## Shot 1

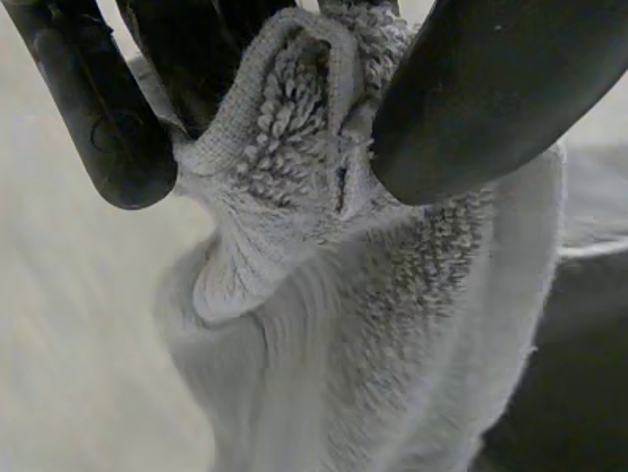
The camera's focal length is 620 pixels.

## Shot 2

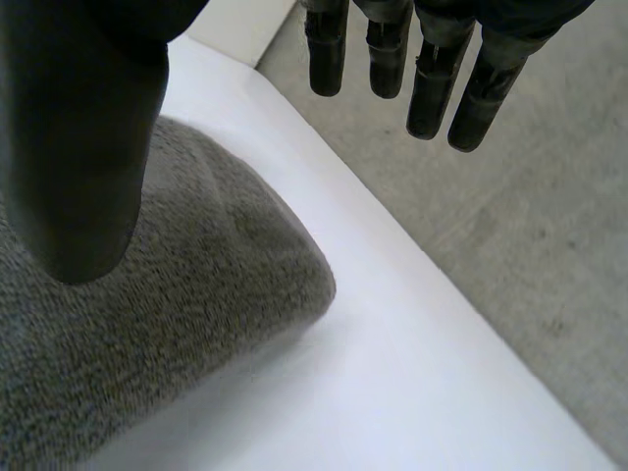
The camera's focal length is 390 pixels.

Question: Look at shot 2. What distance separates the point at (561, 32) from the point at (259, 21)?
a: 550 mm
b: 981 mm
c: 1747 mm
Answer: a: 550 mm

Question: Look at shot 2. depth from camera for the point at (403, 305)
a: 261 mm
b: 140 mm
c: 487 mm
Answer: c: 487 mm

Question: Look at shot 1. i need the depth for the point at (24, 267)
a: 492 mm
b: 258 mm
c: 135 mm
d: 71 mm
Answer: a: 492 mm

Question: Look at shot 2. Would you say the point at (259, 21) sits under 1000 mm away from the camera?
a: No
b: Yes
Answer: b: Yes

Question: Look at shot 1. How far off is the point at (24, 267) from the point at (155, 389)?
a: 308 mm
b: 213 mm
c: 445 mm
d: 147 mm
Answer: d: 147 mm

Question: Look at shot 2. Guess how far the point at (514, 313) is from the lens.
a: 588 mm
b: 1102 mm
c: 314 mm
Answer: a: 588 mm

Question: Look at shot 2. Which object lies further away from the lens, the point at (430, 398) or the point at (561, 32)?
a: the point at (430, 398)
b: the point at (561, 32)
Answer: b: the point at (561, 32)

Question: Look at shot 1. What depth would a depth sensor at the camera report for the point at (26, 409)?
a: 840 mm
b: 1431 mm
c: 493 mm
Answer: c: 493 mm

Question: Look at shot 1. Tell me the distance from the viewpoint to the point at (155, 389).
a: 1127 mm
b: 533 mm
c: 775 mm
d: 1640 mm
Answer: b: 533 mm

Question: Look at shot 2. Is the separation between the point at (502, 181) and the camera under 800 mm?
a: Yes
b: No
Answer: a: Yes

